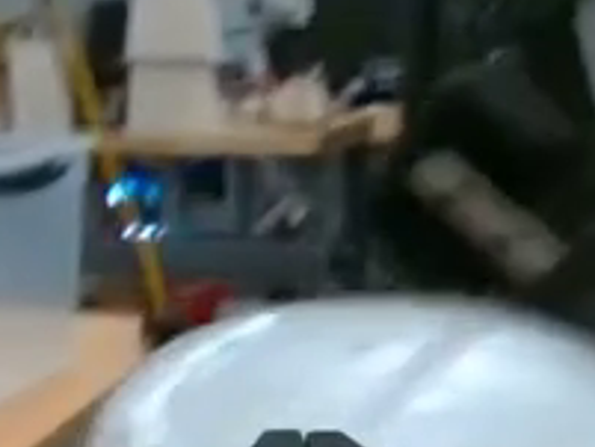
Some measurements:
How long would a straight line from the surface at (593, 10) to the surface at (454, 193) be? Use inches.
=> About 10.4 inches
nearer the camera? the surface at (593, 10) or the surface at (516, 143)
=> The surface at (516, 143)
Compare the depth of the surface at (454, 193) and the surface at (152, 57). Which is farther?
=> The surface at (152, 57)
How far does the surface at (125, 365) lie from the point of view of this shot? Use inches.
=> About 40.3 inches
